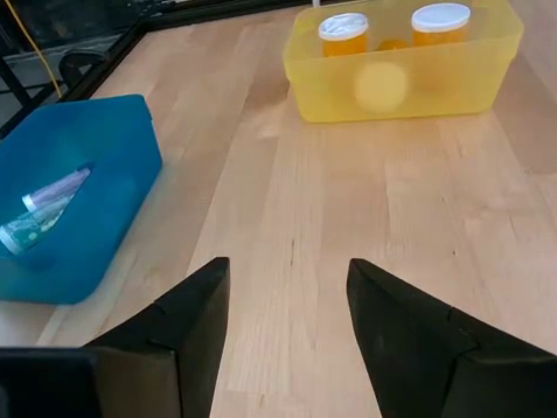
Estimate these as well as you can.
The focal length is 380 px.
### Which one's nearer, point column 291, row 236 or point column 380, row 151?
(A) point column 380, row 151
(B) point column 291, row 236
(B)

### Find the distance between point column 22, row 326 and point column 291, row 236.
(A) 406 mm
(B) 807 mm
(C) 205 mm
(C)

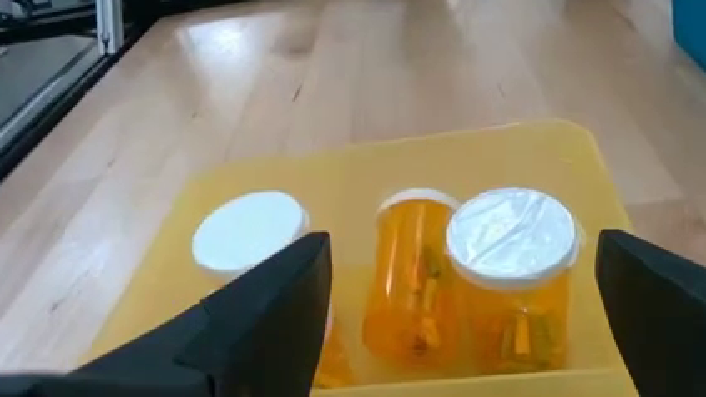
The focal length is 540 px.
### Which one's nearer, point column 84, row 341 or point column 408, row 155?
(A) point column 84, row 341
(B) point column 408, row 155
(B)

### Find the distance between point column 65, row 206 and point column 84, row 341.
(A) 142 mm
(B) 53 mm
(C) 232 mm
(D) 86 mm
(A)

